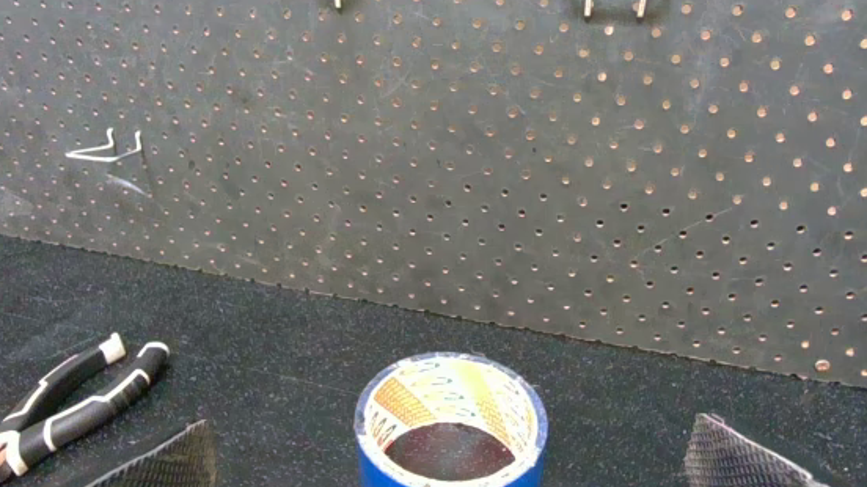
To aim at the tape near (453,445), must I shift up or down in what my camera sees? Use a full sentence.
To point right at the tape near (453,445), the image-frame shift for the gripper is down.
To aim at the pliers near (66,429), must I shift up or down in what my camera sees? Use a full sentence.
To point right at the pliers near (66,429), the image-frame shift for the gripper is down.
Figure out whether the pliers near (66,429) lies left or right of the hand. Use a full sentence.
In this image, the pliers near (66,429) sit on the gripper's left.
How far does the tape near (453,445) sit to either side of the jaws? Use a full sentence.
In the left-right direction, the tape near (453,445) is displaced from the claw by 0.3 cm left.
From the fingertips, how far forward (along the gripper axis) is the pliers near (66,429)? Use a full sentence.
The remaining forward travel before the fingers are even with the pliers near (66,429) is 13.0 cm.
